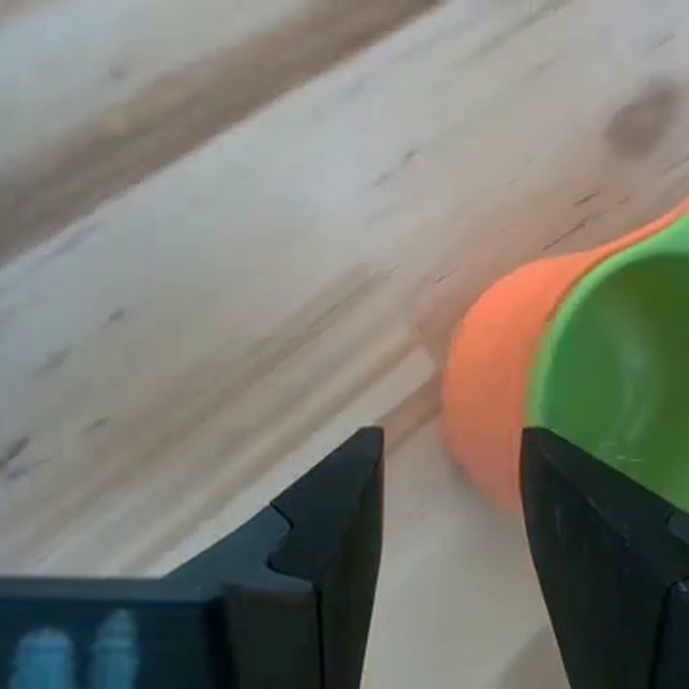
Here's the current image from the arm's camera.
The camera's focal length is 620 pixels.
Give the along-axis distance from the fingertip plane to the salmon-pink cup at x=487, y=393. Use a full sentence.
In the pointing direction, the distance still to close between the jaws and the salmon-pink cup at x=487, y=393 is 4.5 centimetres.
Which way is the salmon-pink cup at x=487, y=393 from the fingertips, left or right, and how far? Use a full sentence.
The left/right displacement of the salmon-pink cup at x=487, y=393 relative to the tool tip is 1.0 centimetres right.
